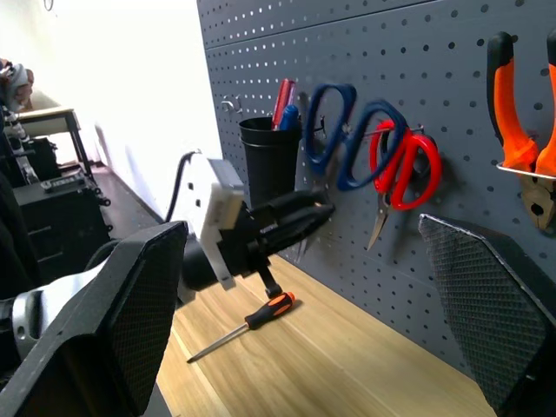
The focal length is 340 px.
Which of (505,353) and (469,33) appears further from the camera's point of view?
(469,33)

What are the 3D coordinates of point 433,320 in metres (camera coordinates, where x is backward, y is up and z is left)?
(-0.435, -0.144, -0.209)

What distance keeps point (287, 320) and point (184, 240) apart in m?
0.445

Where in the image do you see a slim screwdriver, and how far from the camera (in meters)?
[247,324], 0.515 meters

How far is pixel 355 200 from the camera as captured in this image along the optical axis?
466 mm

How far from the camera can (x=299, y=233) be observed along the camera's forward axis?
1.036 feet

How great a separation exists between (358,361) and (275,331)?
0.125 metres

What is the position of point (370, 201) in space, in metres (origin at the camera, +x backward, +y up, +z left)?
(-0.444, 0.008, -0.129)

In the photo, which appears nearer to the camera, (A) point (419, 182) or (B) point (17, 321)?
(B) point (17, 321)

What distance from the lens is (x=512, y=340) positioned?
6.6cm

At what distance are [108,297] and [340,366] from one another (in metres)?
0.425

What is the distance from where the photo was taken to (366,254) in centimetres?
49.4

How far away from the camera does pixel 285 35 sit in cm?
45.6

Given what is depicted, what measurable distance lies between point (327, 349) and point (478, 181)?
282mm

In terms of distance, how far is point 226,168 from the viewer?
0.250 m

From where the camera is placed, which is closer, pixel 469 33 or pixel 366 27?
pixel 469 33

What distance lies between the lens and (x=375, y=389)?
391 mm

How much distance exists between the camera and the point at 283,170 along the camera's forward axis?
0.445m
